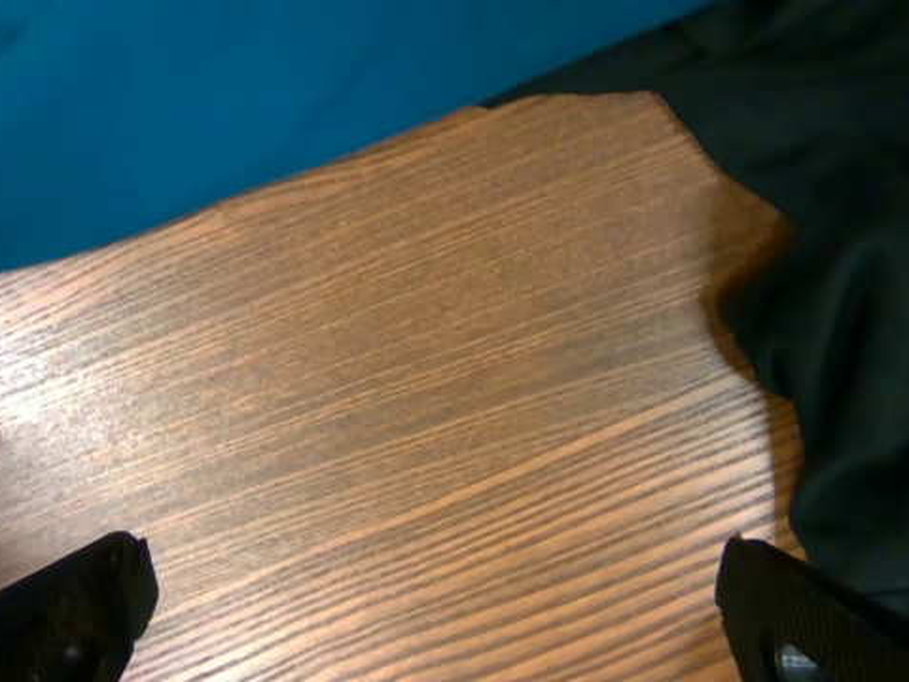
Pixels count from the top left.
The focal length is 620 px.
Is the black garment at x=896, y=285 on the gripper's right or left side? right
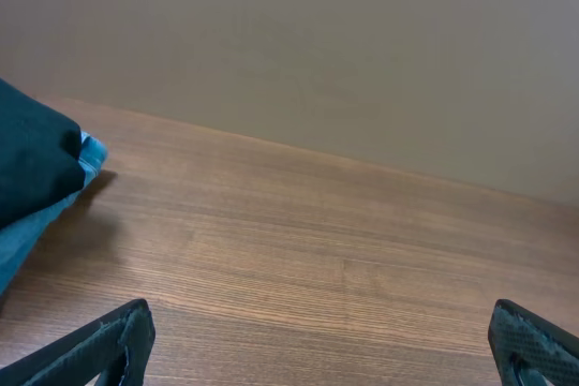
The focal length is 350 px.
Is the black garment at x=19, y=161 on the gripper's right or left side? left
